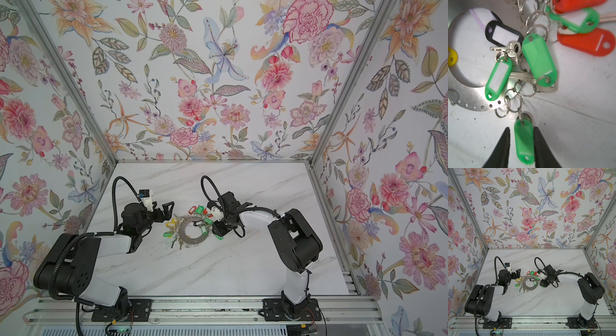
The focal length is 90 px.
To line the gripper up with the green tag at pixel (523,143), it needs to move 4 millimeters to the right.
